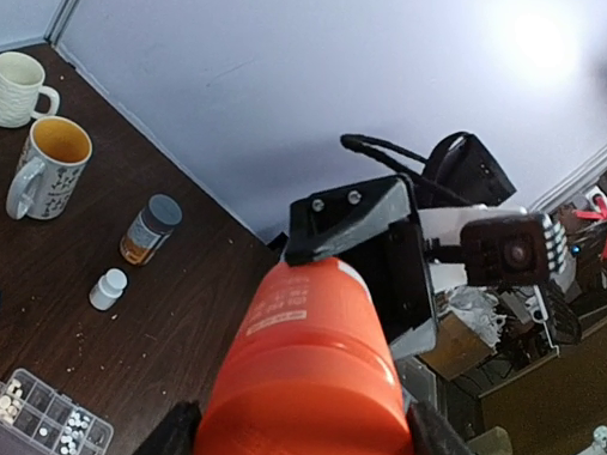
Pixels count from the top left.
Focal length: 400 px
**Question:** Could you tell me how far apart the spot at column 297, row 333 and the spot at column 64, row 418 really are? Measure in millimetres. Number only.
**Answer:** 407

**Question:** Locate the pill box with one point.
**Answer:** column 40, row 420

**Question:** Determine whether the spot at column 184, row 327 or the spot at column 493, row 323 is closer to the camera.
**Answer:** spot at column 184, row 327

